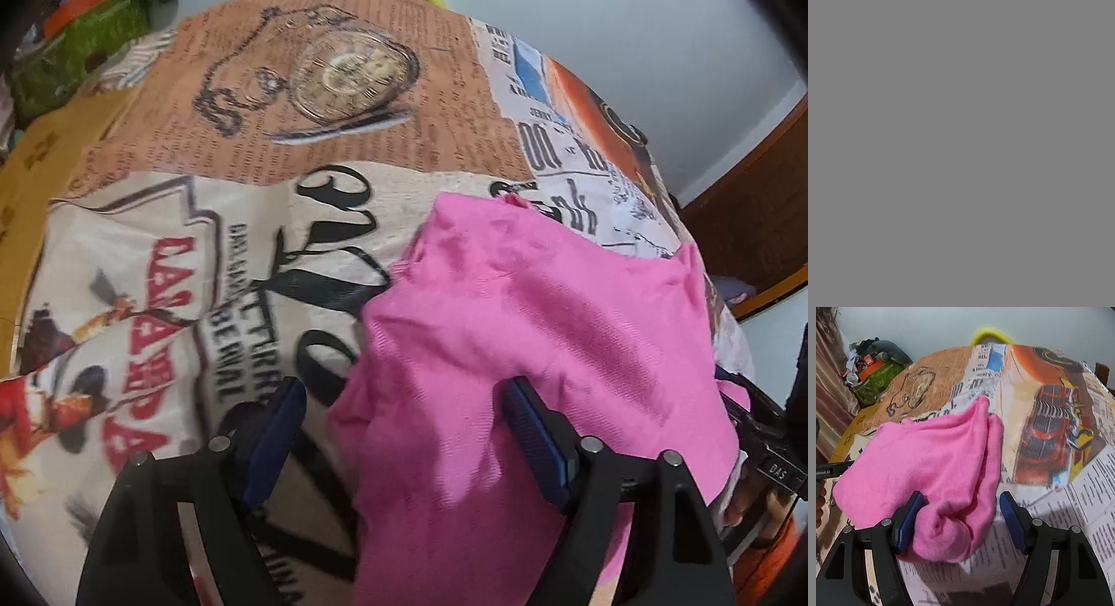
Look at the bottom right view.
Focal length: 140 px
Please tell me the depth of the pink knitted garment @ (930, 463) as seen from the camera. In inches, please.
From the lens, the pink knitted garment @ (930, 463) is about 4.9 in away.
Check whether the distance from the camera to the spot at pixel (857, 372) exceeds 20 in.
yes
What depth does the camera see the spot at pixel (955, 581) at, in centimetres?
The depth of the spot at pixel (955, 581) is 7.9 cm.
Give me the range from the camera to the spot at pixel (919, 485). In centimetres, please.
From the viewpoint of this photo, the spot at pixel (919, 485) is 11.5 cm away.
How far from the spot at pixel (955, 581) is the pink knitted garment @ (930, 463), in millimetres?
The vector from the pink knitted garment @ (930, 463) to the spot at pixel (955, 581) has a length of 105 mm.
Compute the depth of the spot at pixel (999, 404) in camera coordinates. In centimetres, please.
Measured from the camera, the spot at pixel (999, 404) is 16.5 cm away.
